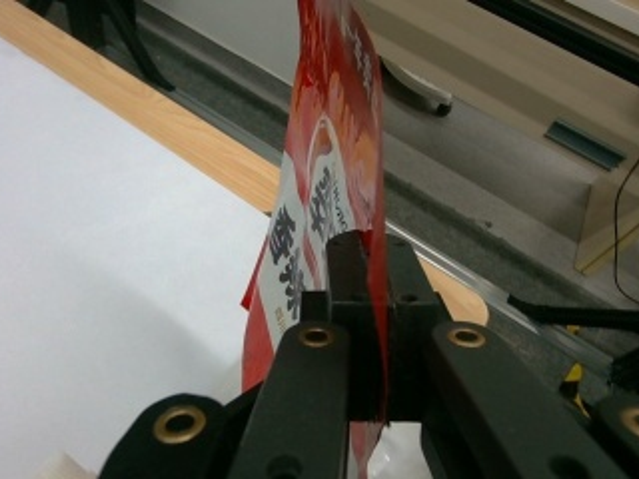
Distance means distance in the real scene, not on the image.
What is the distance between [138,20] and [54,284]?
5.710 ft

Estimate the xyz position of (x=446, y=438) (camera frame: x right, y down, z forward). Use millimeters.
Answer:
(20, 32, 69)

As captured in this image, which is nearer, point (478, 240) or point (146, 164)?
point (146, 164)

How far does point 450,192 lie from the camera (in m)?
1.537

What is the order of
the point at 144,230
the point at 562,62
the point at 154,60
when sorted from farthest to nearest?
the point at 154,60, the point at 562,62, the point at 144,230

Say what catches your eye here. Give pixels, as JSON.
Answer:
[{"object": "red bag", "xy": [328, 188]}]

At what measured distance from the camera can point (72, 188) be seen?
42.7 centimetres

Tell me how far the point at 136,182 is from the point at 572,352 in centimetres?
126.5

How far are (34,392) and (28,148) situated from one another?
0.260 meters

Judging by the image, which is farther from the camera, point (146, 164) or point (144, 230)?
point (146, 164)

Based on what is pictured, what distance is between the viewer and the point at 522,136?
6.209 ft

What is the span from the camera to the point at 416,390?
0.259ft

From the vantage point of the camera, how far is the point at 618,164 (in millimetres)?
1201

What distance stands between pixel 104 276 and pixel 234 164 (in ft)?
0.691

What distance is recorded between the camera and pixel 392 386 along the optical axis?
0.079m

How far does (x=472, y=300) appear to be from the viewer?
0.480 m

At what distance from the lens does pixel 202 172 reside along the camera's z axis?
18.86 inches

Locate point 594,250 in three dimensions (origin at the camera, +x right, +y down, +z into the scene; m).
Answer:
(0.885, 0.035, 1.375)
